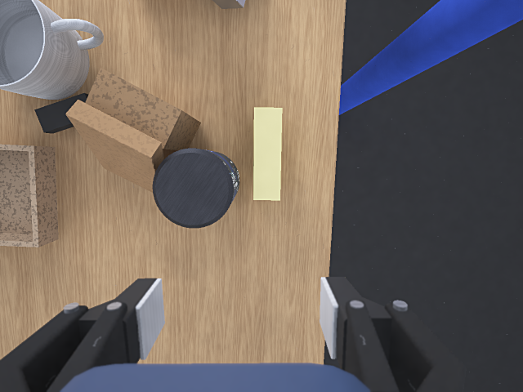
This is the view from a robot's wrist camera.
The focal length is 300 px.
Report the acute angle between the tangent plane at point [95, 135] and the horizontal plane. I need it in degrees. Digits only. 63
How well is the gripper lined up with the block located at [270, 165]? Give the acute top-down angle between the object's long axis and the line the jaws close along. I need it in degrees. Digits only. 89
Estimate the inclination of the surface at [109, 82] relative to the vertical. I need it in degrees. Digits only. 90
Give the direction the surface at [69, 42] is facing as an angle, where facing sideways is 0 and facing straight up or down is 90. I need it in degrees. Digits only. 2
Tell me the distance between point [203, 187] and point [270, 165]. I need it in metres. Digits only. 0.086
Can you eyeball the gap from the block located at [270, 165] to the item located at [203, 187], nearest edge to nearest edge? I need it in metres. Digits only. 0.018
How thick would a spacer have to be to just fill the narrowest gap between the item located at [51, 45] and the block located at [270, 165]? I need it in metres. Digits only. 0.179
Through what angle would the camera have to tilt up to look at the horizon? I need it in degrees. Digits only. 83
